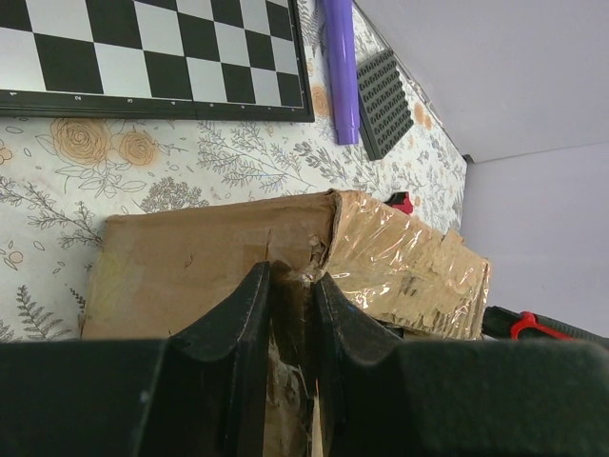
Query: Less than 26 centimeters from the camera: is that where the surface at x=367, y=302 is?
Result: Yep
Query: How far apart, point to point, are the surface at x=489, y=333 and the surface at x=306, y=280?
Result: It comes to 16.5 centimeters.
Query: the surface at x=376, y=38 further from lens than the surface at x=124, y=302
Result: Yep
Query: From where this photo was taken, how far away is the surface at x=306, y=280?
Result: The camera is 12.3 centimeters from the surface at x=306, y=280.
